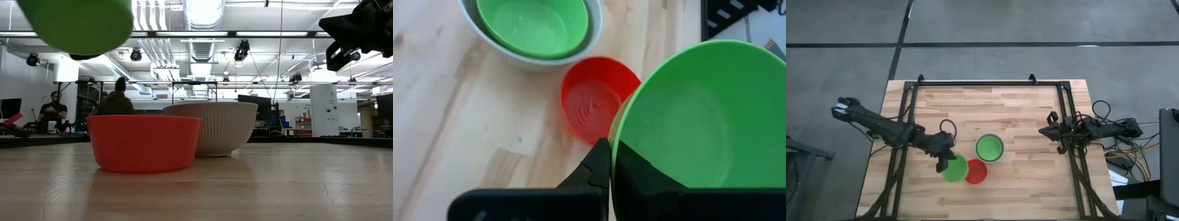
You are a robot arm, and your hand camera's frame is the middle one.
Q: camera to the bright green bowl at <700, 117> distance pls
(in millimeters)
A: 145
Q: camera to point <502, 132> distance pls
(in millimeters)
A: 246
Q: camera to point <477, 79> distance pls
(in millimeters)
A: 252
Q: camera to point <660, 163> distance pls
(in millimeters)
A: 139
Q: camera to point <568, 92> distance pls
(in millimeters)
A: 277
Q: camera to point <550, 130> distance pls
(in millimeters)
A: 272
